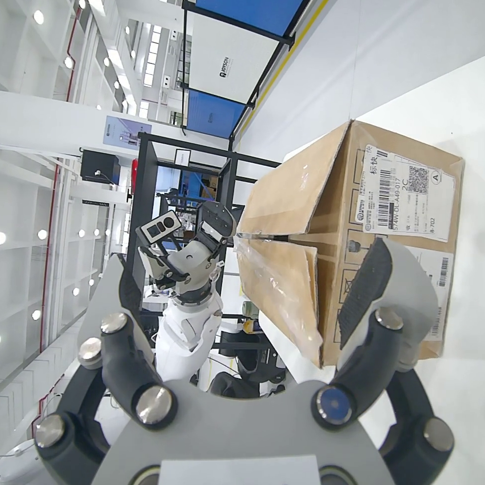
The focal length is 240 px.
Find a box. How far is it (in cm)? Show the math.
Location: (412, 208)
Edges: (330, 364), (361, 123)
Size in the image = √((361 - 330)² + (364 - 123)²) = 243 px
Real size ≈ 23.2 cm
Depth = focal length × real size / size in the image = 240 × 23.2 / 243 = 22.9 cm
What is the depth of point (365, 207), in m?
0.233
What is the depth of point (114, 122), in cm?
370.9
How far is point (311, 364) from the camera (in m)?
0.515
